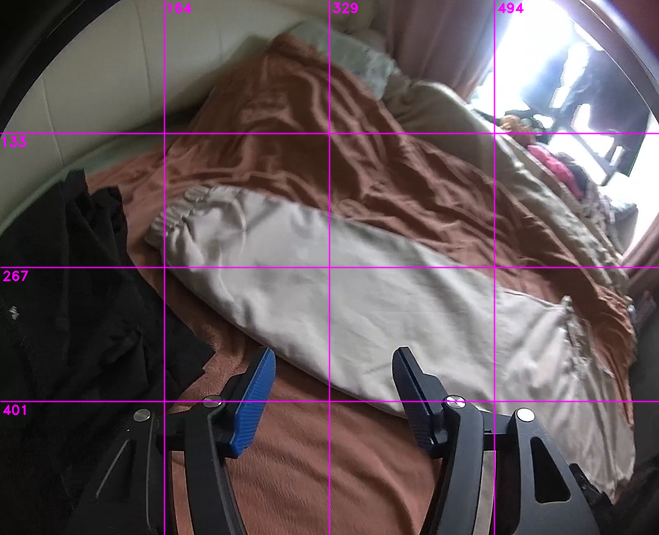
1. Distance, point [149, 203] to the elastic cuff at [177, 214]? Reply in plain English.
Roughly 70 mm.
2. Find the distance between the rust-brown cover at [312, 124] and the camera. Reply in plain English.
Roughly 394 mm from the viewpoint.
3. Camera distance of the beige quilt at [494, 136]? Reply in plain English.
I'd estimate 635 mm.
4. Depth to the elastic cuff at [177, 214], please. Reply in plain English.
256 mm from the camera.
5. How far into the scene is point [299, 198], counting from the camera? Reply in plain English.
It's 362 mm away.
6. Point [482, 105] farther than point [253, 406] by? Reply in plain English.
Depth difference is 1092 mm.
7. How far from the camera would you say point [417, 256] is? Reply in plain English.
Roughly 350 mm from the viewpoint.
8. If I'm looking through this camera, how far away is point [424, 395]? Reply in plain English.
Estimated at 79 mm.
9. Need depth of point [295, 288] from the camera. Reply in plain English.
It's roughly 257 mm from the lens.
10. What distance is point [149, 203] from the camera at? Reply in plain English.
About 267 mm from the camera.
